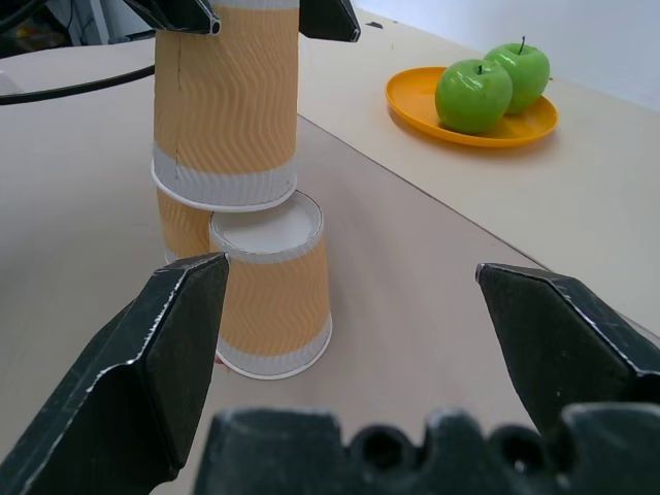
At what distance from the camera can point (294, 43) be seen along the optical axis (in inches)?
6.83

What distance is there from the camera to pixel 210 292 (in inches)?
3.47

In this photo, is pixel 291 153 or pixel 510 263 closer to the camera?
pixel 291 153

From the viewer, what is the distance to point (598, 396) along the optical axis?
0.063 metres

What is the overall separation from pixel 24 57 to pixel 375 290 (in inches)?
23.58

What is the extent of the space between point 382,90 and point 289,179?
40.5cm

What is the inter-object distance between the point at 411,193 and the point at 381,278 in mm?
118

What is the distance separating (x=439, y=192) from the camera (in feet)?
1.235

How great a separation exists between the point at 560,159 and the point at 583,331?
0.440m

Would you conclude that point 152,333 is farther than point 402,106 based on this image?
No

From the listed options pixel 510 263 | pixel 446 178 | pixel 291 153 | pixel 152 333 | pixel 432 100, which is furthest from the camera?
pixel 432 100

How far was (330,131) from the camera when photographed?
0.457 m

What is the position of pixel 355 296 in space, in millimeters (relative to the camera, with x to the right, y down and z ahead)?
(21, 34, 276)

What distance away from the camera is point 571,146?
1.503ft

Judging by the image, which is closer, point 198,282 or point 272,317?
point 198,282

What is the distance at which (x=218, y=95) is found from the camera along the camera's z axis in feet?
0.531

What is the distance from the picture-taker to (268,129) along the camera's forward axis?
0.177 metres

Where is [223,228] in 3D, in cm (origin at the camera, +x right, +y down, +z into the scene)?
(-4.7, -0.8, 19.0)

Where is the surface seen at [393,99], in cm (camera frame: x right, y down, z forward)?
(8.6, -18.1, 50.0)

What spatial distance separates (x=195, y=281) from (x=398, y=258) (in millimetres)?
244

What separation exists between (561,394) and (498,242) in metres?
0.279

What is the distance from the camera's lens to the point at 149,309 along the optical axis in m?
0.065

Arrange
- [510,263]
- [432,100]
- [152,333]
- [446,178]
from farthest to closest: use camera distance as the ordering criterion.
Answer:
[432,100] → [446,178] → [510,263] → [152,333]
